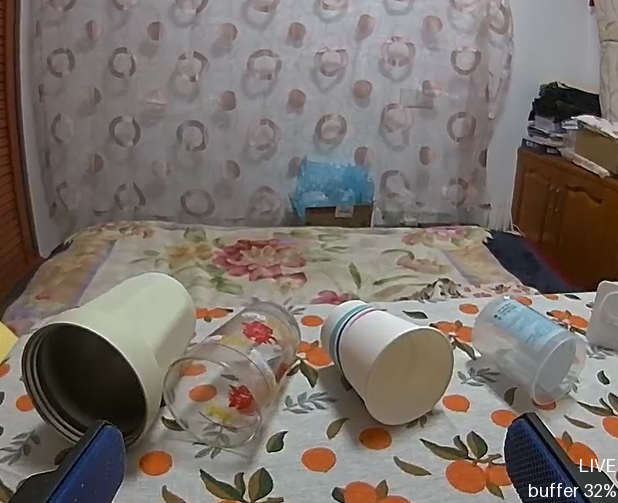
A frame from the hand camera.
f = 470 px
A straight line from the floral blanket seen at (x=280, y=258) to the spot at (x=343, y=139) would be 1.1 m long.
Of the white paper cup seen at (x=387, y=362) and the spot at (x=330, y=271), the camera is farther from the spot at (x=330, y=271).
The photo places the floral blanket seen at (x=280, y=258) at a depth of 1.3 m.
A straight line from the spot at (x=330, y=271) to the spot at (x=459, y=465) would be 1.0 m long.
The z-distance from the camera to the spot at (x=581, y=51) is 2.1 m.
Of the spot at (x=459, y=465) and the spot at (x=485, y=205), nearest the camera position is the spot at (x=459, y=465).
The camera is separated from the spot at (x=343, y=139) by 2.2 m.
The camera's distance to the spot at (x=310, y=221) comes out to 2.1 m.
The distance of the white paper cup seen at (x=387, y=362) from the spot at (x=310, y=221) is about 1.8 m.
